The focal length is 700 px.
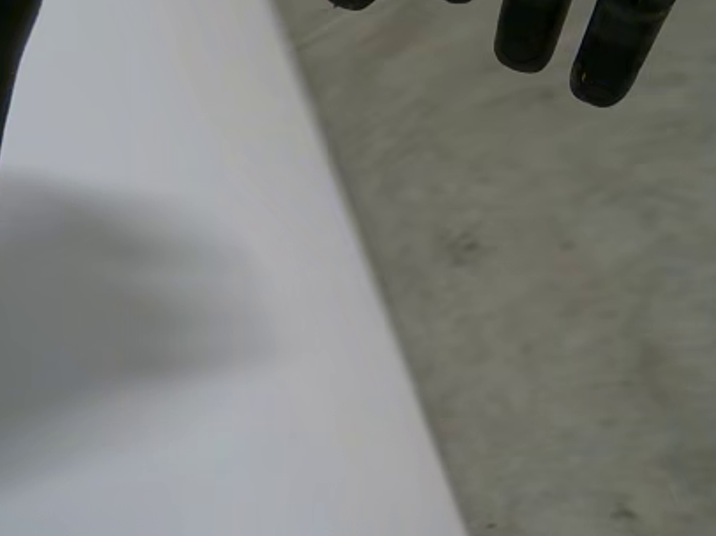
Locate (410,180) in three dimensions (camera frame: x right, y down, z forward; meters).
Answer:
(0.039, -0.066, 0.526)

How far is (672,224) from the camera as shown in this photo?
45.5 cm

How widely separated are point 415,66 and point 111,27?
253mm

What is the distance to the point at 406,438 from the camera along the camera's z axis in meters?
0.47

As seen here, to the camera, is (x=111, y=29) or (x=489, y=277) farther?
(x=489, y=277)

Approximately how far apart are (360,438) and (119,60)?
248 millimetres

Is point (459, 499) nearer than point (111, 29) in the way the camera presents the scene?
No

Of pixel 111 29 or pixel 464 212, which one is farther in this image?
pixel 464 212

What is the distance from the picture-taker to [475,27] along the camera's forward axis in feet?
1.67

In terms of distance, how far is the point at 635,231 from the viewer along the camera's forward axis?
0.46 m

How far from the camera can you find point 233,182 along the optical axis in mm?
391

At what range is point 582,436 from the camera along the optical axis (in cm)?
47.5

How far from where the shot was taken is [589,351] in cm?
47.4

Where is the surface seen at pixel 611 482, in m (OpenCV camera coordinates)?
(0.165, 0.140, 0.468)

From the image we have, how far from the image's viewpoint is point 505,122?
49.8 centimetres

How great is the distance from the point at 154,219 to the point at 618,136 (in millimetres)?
315

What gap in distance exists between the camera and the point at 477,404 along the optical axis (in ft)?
1.65

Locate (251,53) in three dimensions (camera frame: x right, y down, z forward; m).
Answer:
(-0.075, -0.151, 0.481)

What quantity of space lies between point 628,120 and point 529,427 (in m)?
0.22

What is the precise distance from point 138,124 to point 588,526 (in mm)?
381
